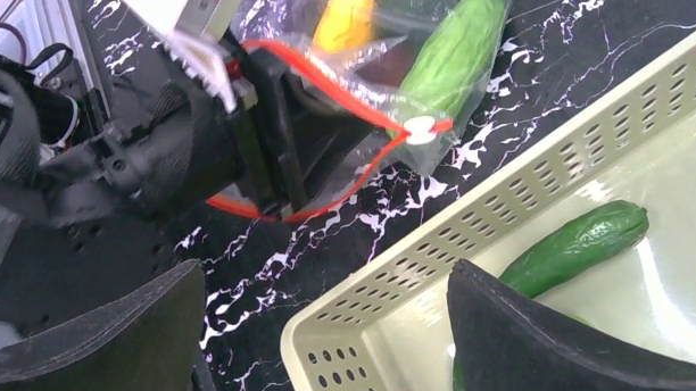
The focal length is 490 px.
how much to nudge the hand left or right for the dark green cucumber @ (577,244) -> Roughly 13.7 centimetres right.
How far must I translate sideways so my jaws align with the yellow-green perforated plastic basket @ (554,171)? -> Looks like 12.3 centimetres right.
What is the projected distance from the fingertips to the dark green cucumber @ (577,244) along the approach direction? -> Something like 7.3 centimetres.
